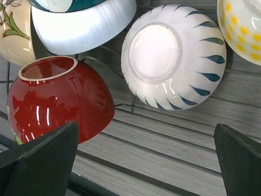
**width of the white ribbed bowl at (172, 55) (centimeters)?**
10 cm

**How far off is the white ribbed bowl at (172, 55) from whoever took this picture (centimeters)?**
21 cm

